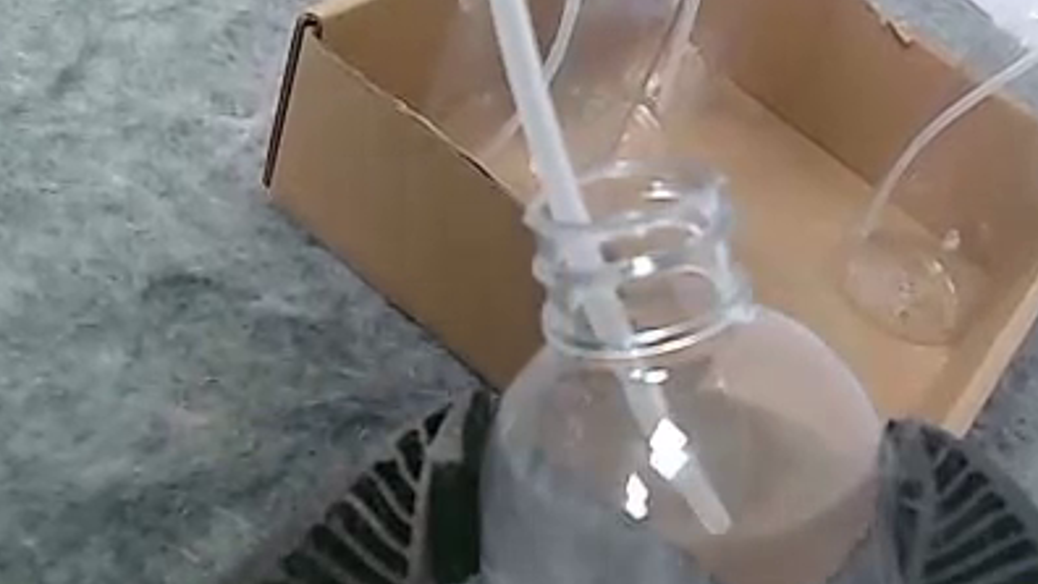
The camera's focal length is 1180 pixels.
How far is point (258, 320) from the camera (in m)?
0.244
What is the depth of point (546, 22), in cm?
22.9
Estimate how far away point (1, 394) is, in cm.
21.3
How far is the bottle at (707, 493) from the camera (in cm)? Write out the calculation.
Actual size ~ 4.1 cm
Opposite edges: (484, 500), (892, 488)
Size in pixels = sqrt((892 - 484)**2 + (500 - 488)**2) = 408 px
Distance = focal length * actual size / size in pixels = 1180 * 4.1 / 408 = 11.9 cm
